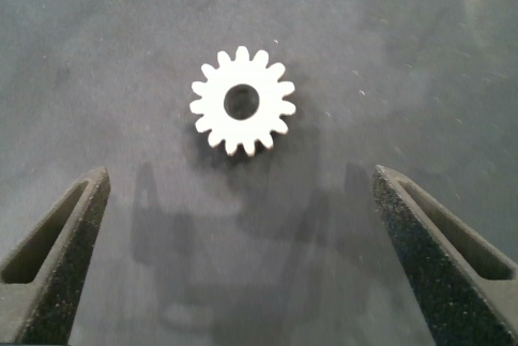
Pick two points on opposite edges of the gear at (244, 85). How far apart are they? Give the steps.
Physical span ≈ 3.7 cm
Edges: (241, 144), (246, 47)
Span in the image = sqrt((246 - 241)^2 + (144 - 47)^2) = 97 px
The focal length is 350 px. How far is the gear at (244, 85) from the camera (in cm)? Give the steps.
Depth = focal length * physical span / span in the image = 350 * 3.7 / 97 = 13.4 cm
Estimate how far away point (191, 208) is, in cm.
17.5
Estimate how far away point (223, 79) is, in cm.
13.8
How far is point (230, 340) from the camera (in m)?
0.184
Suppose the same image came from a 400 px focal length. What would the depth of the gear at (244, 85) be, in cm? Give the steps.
Depth = focal length * physical span / span in the image = 400 * 3.7 / 97 = 15.3 cm
